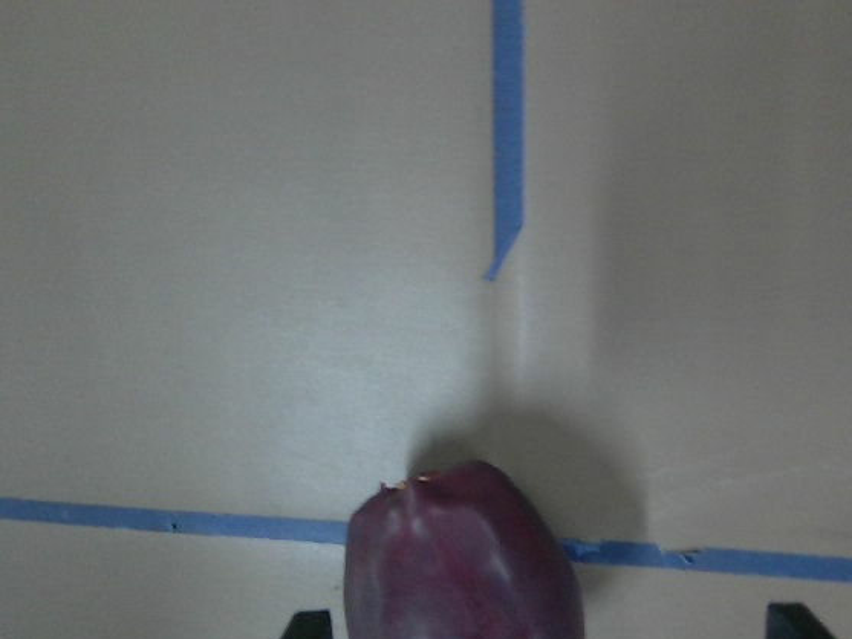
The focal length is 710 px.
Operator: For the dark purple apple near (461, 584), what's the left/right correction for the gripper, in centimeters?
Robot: 2.1 centimeters left
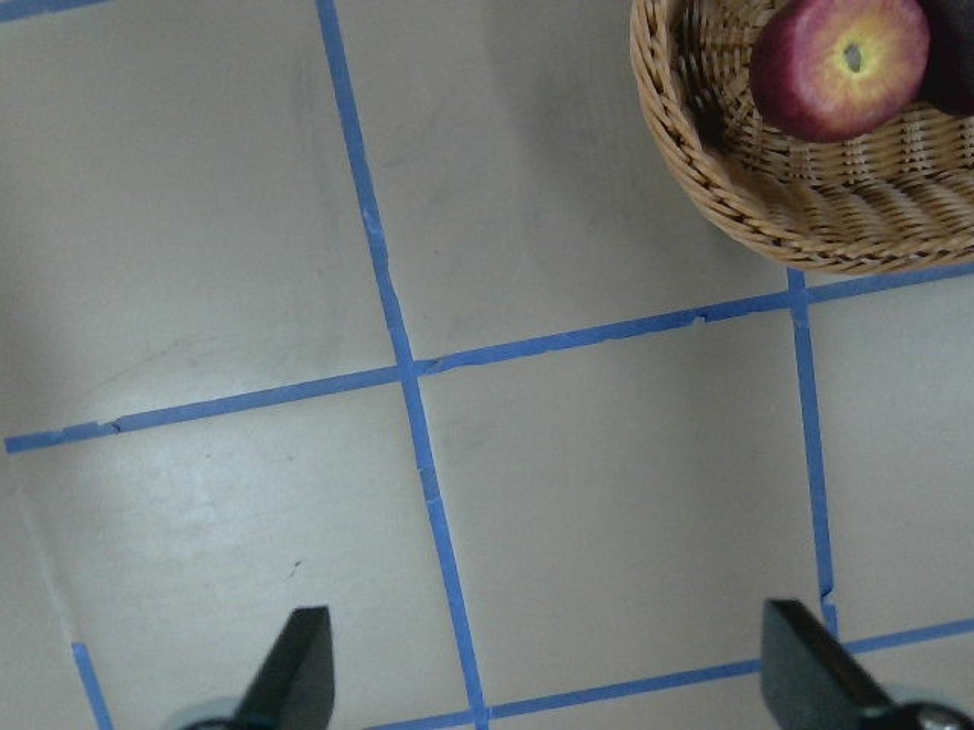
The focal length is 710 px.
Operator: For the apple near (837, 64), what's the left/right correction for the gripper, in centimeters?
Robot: 14.6 centimeters right
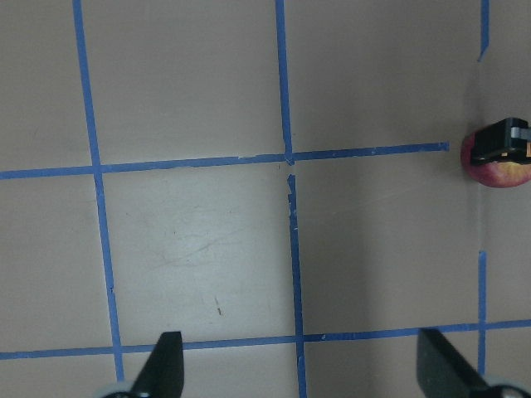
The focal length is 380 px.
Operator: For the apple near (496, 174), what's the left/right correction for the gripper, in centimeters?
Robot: 23.5 centimeters right
